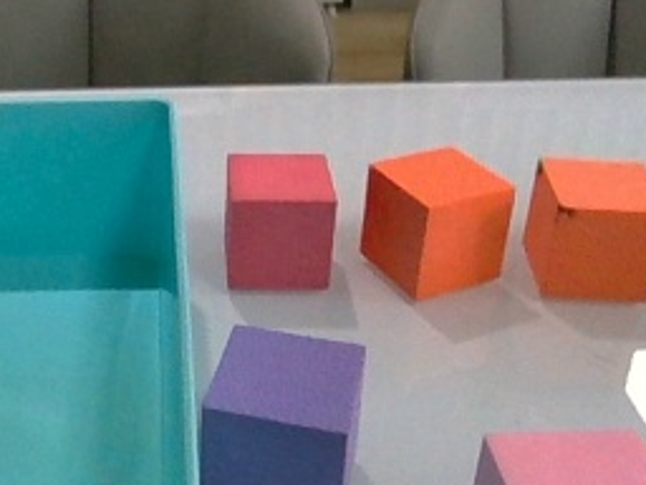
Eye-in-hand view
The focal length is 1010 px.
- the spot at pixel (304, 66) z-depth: 937 millimeters.
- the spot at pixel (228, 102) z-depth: 836 millimeters.
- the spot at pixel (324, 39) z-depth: 944 millimeters.
